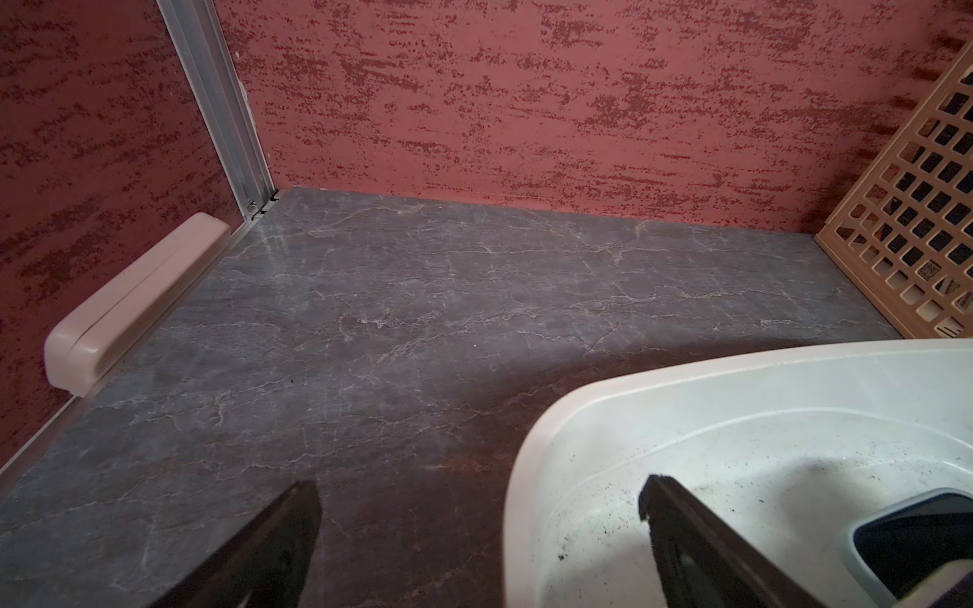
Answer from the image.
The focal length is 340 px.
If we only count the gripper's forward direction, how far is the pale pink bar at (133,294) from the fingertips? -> Around 16.3 cm to go.
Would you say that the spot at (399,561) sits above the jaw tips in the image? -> No.
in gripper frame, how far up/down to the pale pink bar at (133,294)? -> It's 2.1 cm down.
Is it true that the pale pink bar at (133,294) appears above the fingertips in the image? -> Yes.
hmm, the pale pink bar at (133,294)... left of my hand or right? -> Left, no doubt.
